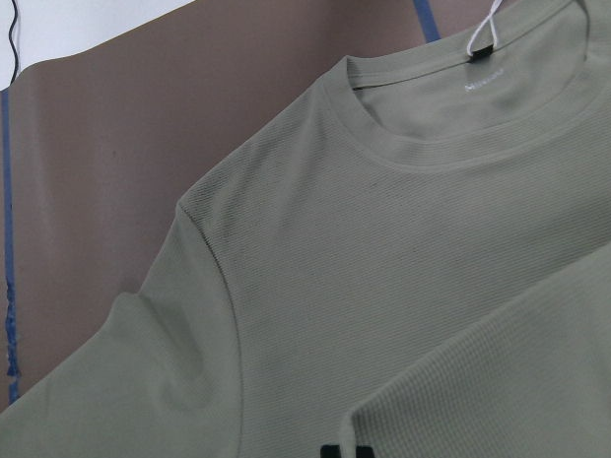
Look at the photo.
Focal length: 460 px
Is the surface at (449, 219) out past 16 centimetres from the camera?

Yes.

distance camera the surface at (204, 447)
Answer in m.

About 0.315 metres.

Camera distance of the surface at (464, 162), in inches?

About 11.9 inches.

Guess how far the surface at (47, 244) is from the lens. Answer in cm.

About 39.7 centimetres.

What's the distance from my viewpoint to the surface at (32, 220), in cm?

About 40.9 centimetres.

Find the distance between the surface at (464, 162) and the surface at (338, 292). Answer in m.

About 0.121 metres.

